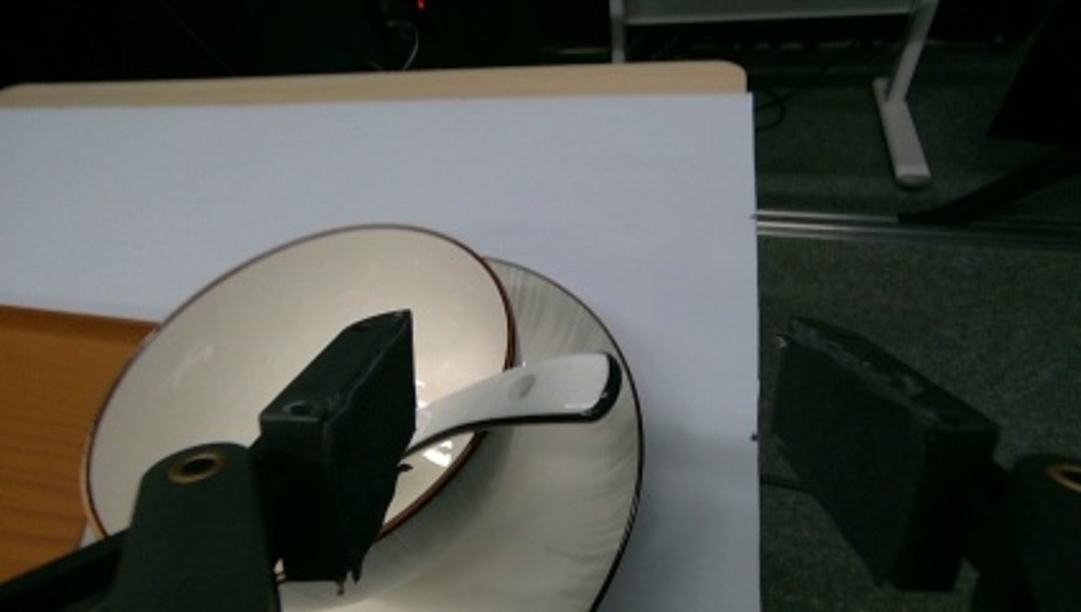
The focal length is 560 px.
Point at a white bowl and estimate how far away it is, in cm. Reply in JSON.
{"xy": [246, 335], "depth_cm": 18.4}
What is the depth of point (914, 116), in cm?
154.5
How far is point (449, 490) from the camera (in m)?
0.12
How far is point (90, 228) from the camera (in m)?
0.36
